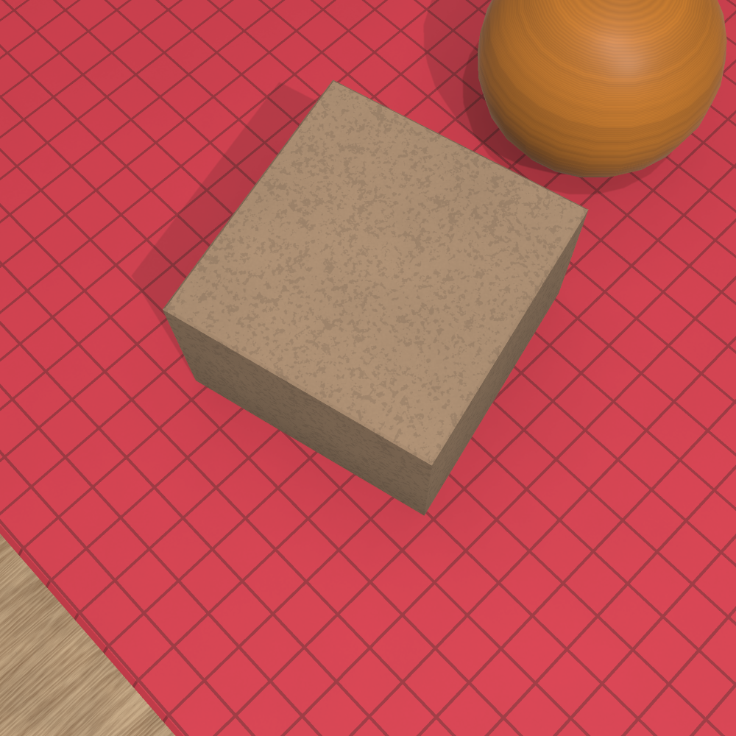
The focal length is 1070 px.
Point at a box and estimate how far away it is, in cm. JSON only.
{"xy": [375, 292], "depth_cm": 30.9}
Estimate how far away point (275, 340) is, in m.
0.304
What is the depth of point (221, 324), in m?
0.306
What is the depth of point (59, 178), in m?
0.393
